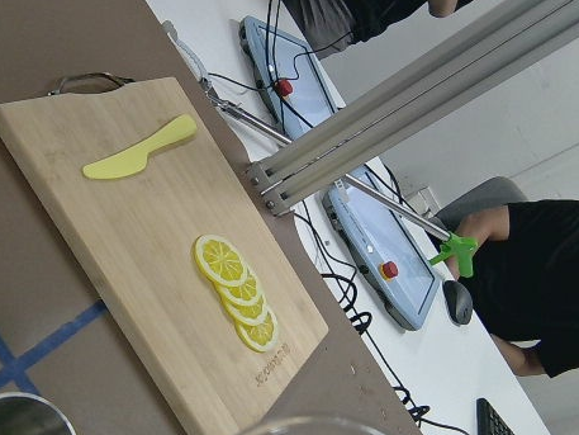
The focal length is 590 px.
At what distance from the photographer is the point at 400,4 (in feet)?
5.169

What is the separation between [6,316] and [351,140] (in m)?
0.380

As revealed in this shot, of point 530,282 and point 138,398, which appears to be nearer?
point 138,398

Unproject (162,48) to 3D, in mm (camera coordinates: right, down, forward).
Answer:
(-147, -195, 679)

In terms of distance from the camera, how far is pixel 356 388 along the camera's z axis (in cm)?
67.3

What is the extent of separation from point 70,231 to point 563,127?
2277 millimetres

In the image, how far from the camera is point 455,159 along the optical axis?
252.2 cm

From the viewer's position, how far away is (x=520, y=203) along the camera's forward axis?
172.7 cm

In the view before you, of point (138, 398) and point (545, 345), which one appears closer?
point (138, 398)

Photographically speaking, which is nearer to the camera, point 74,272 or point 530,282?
point 74,272

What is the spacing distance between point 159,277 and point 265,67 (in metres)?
0.645

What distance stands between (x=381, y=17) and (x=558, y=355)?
3.444ft

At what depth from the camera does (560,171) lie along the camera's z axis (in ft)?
7.826

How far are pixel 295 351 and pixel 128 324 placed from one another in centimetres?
19.9

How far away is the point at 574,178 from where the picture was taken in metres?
2.372

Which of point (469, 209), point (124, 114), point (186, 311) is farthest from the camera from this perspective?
point (469, 209)

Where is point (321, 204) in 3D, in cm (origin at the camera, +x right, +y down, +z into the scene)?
(5.5, -2.2, 103.0)

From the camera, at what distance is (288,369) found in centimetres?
56.4

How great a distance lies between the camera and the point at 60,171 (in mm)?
453

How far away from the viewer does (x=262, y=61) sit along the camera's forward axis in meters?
1.051

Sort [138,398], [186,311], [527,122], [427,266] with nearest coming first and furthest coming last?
[138,398]
[186,311]
[427,266]
[527,122]

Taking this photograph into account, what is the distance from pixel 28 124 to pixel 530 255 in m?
1.498

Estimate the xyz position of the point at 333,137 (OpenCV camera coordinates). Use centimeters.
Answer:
(4.7, -8.5, 62.9)
